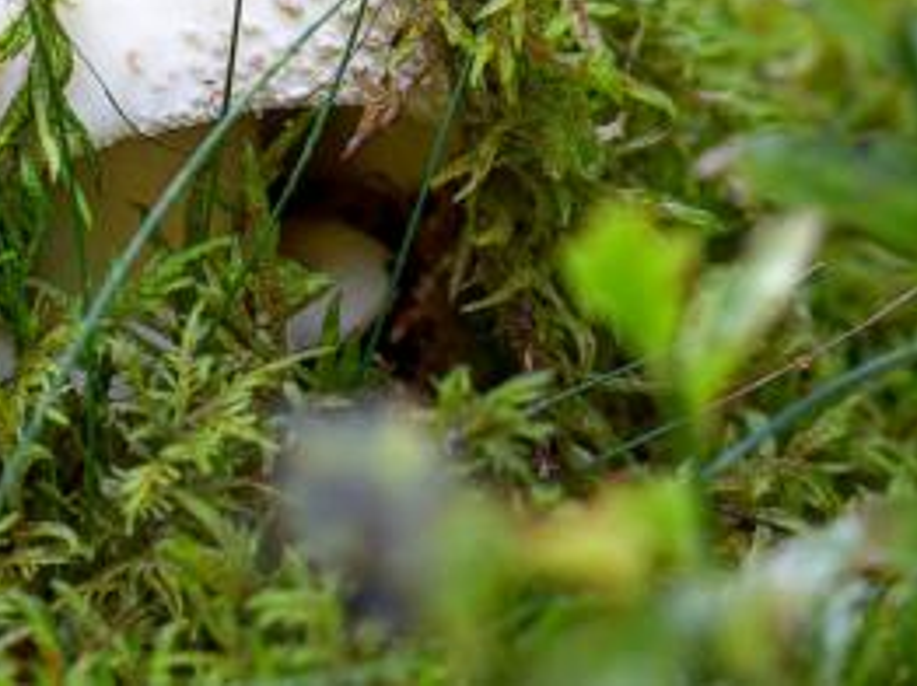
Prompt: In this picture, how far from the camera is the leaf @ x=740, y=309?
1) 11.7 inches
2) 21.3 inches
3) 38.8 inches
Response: 1

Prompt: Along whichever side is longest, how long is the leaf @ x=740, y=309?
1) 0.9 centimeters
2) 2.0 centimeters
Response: 2

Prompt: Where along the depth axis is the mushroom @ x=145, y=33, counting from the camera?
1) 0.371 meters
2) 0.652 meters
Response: 1

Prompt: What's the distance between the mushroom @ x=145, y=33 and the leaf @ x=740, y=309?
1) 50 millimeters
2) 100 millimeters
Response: 2

